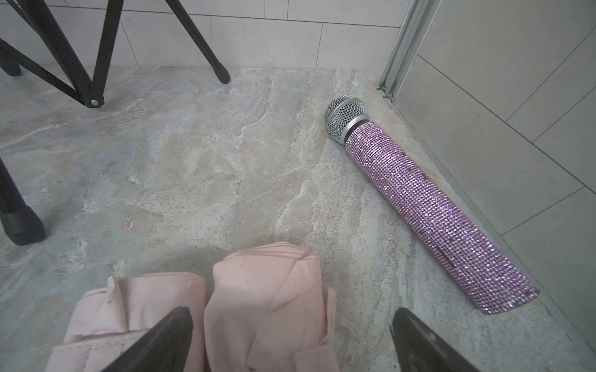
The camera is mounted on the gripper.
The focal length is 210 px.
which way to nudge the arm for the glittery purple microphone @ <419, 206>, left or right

right

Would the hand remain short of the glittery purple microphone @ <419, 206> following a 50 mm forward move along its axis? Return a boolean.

true

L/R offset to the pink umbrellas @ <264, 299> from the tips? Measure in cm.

1.4 cm to the left

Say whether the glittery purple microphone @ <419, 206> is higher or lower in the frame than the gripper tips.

higher

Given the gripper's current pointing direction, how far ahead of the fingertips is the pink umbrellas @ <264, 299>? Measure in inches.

0.7 in

